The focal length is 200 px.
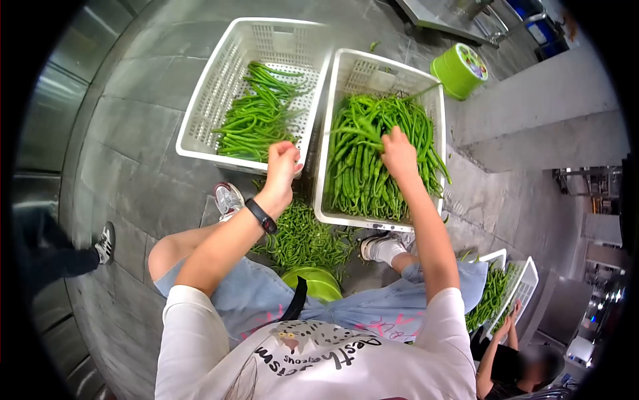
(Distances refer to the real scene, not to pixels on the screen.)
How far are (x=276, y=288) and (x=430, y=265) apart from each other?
0.34 meters

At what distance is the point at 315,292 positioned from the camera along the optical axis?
23.61 inches

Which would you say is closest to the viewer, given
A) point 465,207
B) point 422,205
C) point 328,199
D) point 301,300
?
point 422,205

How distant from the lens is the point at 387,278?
0.84m

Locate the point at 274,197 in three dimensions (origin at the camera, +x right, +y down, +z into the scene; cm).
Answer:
(-7.8, -1.3, 31.6)

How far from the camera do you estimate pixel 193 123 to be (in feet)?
1.61

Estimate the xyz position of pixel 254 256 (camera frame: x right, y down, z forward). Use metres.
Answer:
(-0.283, 0.204, 0.775)

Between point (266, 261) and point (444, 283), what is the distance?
0.66 m

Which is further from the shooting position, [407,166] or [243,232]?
[407,166]

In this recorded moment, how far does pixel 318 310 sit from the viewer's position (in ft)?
1.53

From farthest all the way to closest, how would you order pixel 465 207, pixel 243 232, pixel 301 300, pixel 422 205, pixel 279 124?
pixel 465 207
pixel 279 124
pixel 301 300
pixel 422 205
pixel 243 232

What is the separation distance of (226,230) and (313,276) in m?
0.47

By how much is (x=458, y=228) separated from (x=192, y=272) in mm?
1100

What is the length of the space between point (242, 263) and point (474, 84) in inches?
48.45

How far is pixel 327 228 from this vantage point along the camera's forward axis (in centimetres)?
78.5

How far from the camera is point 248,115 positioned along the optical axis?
0.64m

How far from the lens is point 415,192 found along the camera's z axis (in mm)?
385

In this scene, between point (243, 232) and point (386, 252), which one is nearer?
point (243, 232)

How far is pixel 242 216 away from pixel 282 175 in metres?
0.09

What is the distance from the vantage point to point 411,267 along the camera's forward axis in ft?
1.85

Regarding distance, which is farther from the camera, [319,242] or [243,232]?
[319,242]

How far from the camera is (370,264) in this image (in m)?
0.84

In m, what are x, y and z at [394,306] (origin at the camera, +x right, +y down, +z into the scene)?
(0.177, 0.254, 0.448)
